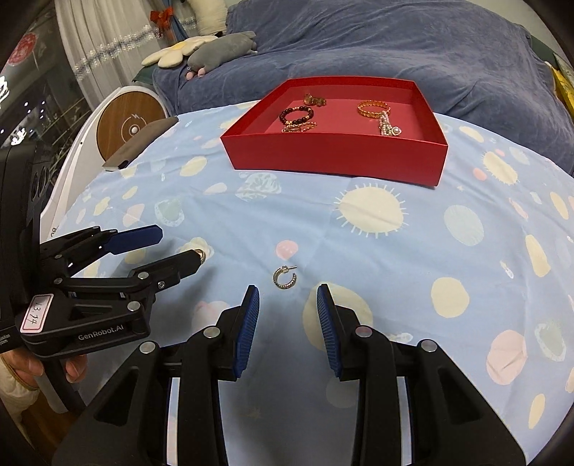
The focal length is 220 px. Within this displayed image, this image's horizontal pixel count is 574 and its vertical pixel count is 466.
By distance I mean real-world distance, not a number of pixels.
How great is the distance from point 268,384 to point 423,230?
0.169 meters

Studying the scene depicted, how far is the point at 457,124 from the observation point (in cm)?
25.3

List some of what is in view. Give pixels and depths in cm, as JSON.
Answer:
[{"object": "dark phone-like slab", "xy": [144, 142], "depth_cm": 42.3}, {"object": "red tray", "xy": [334, 158], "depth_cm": 20.5}]

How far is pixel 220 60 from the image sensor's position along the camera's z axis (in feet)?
2.877

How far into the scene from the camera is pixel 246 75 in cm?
76.4

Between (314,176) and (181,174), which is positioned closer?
(314,176)

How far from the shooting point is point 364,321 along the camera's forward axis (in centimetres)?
13.2

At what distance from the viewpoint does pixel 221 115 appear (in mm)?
408

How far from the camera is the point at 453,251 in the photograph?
0.145 m

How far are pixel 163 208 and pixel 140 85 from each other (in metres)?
1.367

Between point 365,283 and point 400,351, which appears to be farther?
point 365,283

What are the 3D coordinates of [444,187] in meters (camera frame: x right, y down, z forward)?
(0.165, -0.047, 0.185)

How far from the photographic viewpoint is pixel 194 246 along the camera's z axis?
0.666ft

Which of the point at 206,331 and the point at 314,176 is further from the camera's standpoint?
the point at 314,176

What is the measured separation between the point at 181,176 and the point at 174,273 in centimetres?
21.2

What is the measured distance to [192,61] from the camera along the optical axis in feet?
2.799

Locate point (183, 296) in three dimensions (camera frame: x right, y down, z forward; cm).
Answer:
(-8.9, 5.5, 17.0)

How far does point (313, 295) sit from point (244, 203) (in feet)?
0.393
